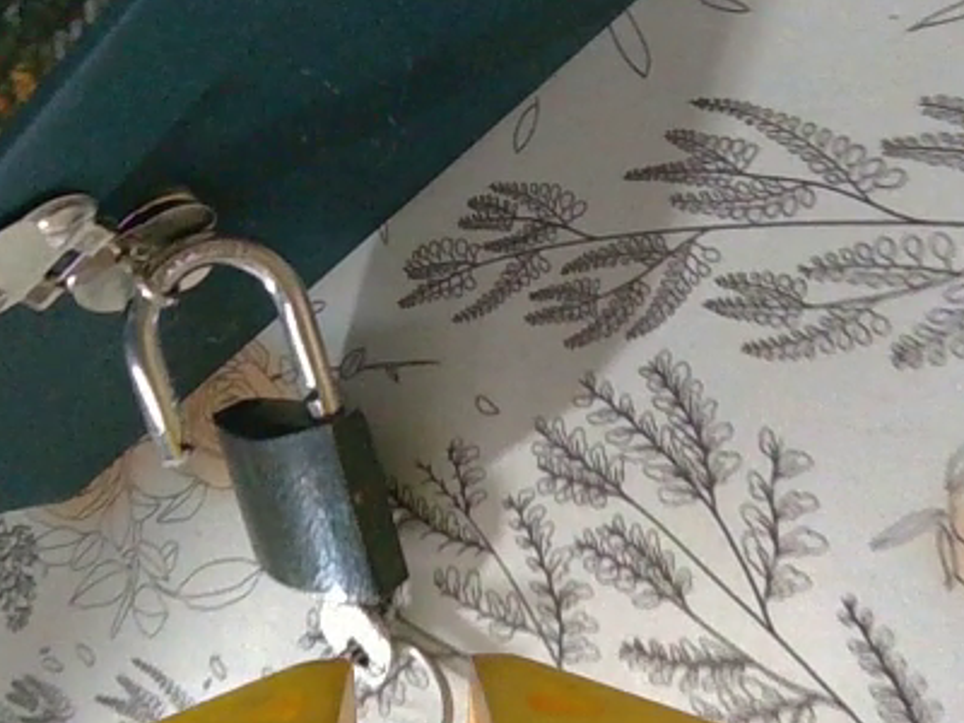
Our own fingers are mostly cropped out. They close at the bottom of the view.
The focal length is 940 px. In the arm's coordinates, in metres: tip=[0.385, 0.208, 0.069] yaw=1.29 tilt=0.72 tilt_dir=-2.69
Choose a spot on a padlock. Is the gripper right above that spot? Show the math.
Padlock: at (304, 466)
Where the gripper would land: (589, 604)
Error right in the picture ≈ -0.034 m
Error up in the picture ≈ 0.021 m
Picture right, in the arm's axes = (cos(yaw), sin(yaw)) = (cos(1.29), sin(1.29)) = (0.277, 0.961)
Picture up, in the arm's axes = (-sin(yaw), cos(yaw)) = (-0.961, 0.277)
Move = error right × picture right + error up × picture up = -0.034 × (0.277, 0.961) + 0.021 × (-0.961, 0.277) = (-0.030, -0.027) m
Target = tip + move = (0.385, 0.208) + (-0.030, -0.027) = (0.355, 0.181) m
Length of the move = √((-0.030)² + (-0.027)²) = 0.040 m
Lined up (within 0.02 m)? 0.040 ≥ 0.02, so no
